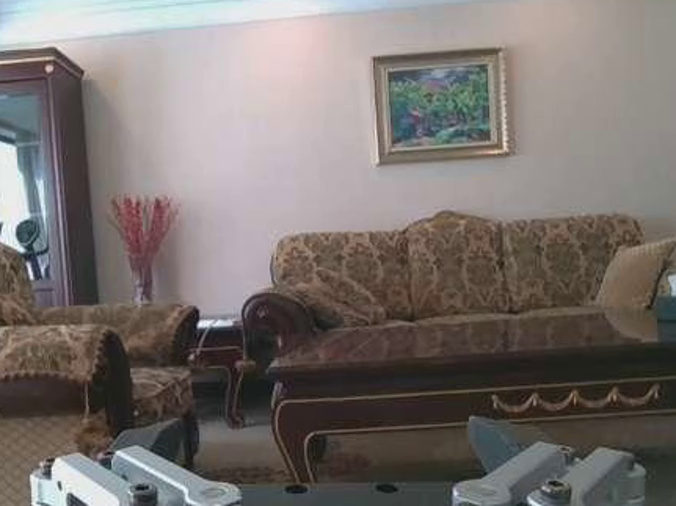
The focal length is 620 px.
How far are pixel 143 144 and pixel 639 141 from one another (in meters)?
2.905

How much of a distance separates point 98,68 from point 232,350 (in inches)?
78.89

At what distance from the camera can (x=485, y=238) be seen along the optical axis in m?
3.443

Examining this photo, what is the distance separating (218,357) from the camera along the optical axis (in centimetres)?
283.8

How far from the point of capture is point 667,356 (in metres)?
1.665

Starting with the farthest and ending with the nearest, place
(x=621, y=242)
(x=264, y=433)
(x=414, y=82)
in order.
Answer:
1. (x=414, y=82)
2. (x=621, y=242)
3. (x=264, y=433)

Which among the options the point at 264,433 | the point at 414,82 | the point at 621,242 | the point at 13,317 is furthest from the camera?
the point at 414,82

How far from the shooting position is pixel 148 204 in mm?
3654

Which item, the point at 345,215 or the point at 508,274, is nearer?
the point at 508,274

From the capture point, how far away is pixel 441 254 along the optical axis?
3408mm

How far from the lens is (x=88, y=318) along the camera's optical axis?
2.255 meters

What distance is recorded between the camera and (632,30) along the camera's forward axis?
3742 millimetres

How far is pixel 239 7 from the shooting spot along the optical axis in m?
3.692

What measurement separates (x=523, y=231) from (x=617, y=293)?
57.9cm

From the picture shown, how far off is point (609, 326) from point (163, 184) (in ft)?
8.527

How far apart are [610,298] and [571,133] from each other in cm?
106.8

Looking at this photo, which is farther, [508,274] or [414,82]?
[414,82]

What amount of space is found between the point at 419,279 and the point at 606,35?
1821mm

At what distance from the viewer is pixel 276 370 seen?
63.61 inches

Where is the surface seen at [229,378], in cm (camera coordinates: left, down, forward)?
(50.7, 58.8, 282.9)

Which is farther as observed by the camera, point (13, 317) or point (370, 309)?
point (370, 309)

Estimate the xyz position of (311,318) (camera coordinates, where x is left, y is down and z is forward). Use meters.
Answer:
(0.127, 0.308, 2.851)

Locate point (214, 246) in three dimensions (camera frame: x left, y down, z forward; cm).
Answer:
(74.4, -3.4, 366.4)
